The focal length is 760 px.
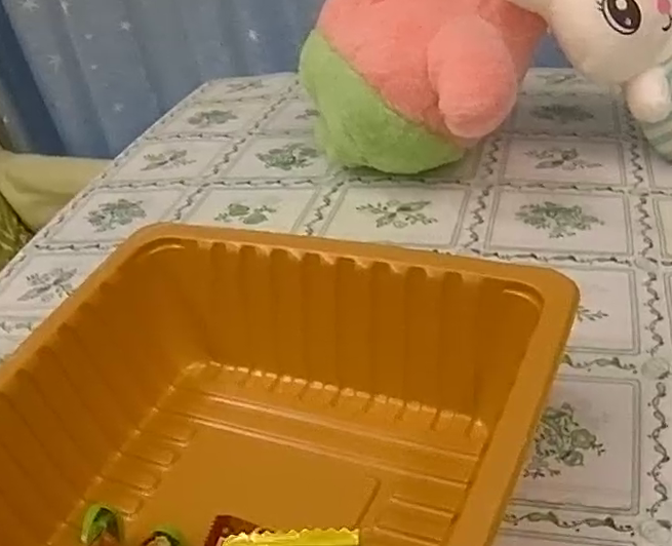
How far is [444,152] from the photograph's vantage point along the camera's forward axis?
1.603 ft

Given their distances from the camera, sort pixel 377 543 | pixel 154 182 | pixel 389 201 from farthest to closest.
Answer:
pixel 154 182, pixel 389 201, pixel 377 543

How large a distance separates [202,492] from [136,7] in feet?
3.082

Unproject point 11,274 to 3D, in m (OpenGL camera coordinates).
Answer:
(-0.221, 0.005, -0.495)

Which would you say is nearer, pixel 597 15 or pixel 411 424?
pixel 411 424

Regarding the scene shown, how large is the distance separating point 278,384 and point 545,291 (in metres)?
0.139

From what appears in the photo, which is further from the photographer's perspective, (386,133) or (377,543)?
(386,133)

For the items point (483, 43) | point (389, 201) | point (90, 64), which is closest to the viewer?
point (483, 43)

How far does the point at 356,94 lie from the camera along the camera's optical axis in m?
0.477

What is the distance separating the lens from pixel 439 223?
0.463 metres

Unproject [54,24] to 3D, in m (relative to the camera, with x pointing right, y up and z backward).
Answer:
(-0.457, 0.435, -1.186)

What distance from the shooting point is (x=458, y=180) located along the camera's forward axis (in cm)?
50.7

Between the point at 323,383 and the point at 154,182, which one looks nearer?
the point at 323,383

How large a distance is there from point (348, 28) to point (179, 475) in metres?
0.304

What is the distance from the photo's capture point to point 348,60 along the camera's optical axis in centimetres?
47.8

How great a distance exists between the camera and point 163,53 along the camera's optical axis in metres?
1.105

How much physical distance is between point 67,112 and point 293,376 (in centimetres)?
109.0

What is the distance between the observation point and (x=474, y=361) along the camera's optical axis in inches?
12.56

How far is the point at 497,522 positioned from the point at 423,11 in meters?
0.349

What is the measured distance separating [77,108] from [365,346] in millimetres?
1093

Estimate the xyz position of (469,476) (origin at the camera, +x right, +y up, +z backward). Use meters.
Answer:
(0.055, -0.081, -0.301)

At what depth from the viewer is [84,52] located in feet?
3.910

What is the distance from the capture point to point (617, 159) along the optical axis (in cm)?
51.2
